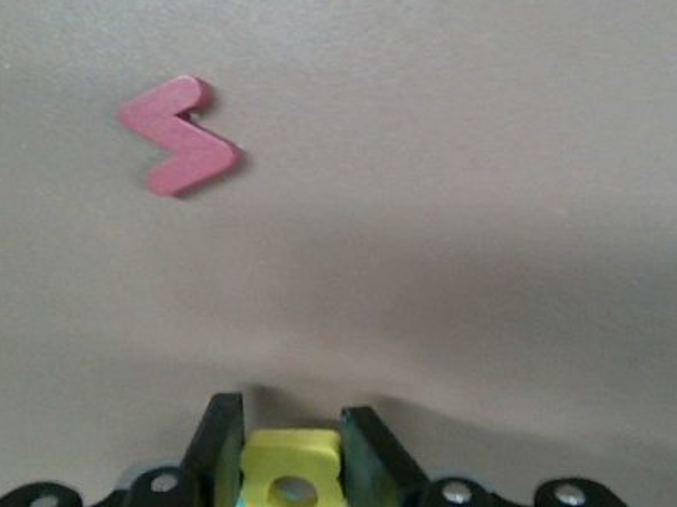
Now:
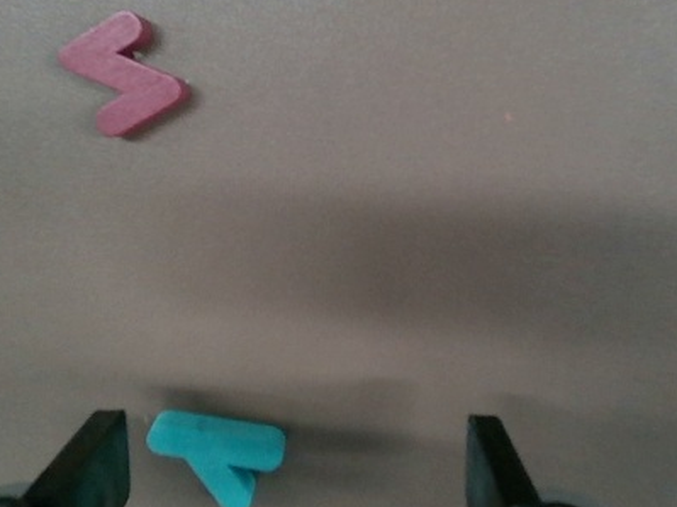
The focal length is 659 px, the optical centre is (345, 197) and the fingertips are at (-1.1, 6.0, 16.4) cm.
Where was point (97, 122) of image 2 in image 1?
[149, 180]
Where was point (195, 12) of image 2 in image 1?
[255, 79]
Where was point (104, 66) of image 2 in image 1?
[161, 127]
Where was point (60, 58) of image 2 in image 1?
[119, 114]
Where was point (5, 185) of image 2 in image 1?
[55, 230]
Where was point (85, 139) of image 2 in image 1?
[136, 193]
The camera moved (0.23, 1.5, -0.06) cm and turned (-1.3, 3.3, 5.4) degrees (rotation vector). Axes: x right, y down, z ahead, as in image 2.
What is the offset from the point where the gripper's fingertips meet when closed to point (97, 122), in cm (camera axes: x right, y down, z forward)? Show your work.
In image 1: (149, 180)
Lens distortion: small
Without the rotation = (149, 180) rotated by (1.3, -3.3, -5.4) degrees = (105, 185)
Disparity in y = 185 - 122 = 63 px
Pixels from centre = 185 - 197 = -12 px
Depth = (focal length × move down - pixels from centre × move ahead) / disparity = (659 × 1.5 - (-12) × (-0.06)) / 63 = (988.5 - 0.72) / 63 = 987.78 / 63 = 15.7 cm
Right of the camera = (x - centre x) × depth / focal length = (97 - 345) × 15.7 / 659 = -5.9 cm
Down from the camera = (y - centre y) × depth / focal length = (122 - 197) × 15.7 / 659 = -1.8 cm
Offset = (right, down, depth) - fingertips = (-5.9, -1.8, 15.7) - (-1.1, 6.0, 16.4) = (-4.8, -7.8, -0.7) cm
Between the fingers? no
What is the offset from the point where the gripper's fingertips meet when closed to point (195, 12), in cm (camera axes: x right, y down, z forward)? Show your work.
In image 1: (255, 79)
Lens distortion: small
Without the rotation = (255, 79) rotated by (1.3, -3.3, -5.4) degrees = (204, 73)
Disparity in y = 73 - 12 = 61 px
Pixels from centre = 73 - 197 = -124 px
Depth = (focal length × move down - pixels from centre × move ahead) / disparity = (659 × 1.5 - (-124) × (-0.06)) / 61 = (988.5 - 7.44) / 61 = 981.06 / 61 = 16.1 cm
Right of the camera = (x - centre x) × depth / focal length = (195 - 345) × 16.1 / 659 = -3.7 cm
Down from the camera = (y - centre y) × depth / focal length = (12 - 197) × 16.1 / 659 = -4.5 cm
Offset = (right, down, depth) - fingertips = (-3.7, -4.5, 16.1) - (-1.1, 6.0, 16.4) = (-2.6, -10.5, -0.3) cm
Between the fingers? no
